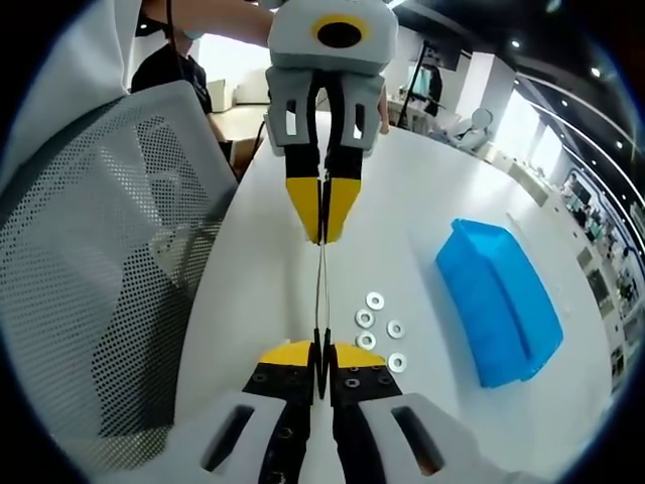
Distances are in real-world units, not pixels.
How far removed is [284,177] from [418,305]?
0.23m

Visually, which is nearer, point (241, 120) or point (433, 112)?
point (433, 112)

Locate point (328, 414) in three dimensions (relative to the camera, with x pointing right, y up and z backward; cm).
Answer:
(0.2, -10.7, -10.5)

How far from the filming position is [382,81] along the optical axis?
0.11 m

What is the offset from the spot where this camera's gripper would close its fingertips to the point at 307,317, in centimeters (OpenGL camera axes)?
(-1.7, 0.9, -2.7)

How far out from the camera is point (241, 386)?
0.11 metres

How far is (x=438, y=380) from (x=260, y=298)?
157 mm

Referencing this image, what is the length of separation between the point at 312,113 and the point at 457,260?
182mm

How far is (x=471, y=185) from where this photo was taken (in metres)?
0.43

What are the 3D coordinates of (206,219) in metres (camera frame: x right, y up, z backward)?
(-0.140, 0.032, -0.222)

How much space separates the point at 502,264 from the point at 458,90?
4500mm

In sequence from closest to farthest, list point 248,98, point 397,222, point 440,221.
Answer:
point 397,222 → point 440,221 → point 248,98

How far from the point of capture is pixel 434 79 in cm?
143.0

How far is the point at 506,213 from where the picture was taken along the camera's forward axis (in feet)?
1.25

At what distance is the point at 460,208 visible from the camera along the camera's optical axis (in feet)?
1.06

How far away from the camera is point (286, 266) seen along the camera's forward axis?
0.594ft

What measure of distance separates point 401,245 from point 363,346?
12.5cm

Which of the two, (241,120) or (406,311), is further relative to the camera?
(241,120)

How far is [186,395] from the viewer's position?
0.300ft

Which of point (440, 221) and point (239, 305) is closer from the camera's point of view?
point (239, 305)

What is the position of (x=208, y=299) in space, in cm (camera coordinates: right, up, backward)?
(-9.1, -4.2, -14.5)

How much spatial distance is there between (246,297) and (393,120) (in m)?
2.52

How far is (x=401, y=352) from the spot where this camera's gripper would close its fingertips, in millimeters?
60

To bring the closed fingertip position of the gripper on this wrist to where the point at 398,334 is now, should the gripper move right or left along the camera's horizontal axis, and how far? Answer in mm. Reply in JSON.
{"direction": "right", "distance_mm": 54}

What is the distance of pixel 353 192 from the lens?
136 millimetres

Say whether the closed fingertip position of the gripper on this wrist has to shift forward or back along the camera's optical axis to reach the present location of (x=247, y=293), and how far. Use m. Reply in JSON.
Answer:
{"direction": "forward", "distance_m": 0.031}

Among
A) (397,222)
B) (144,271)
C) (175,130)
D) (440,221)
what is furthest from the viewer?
(440,221)
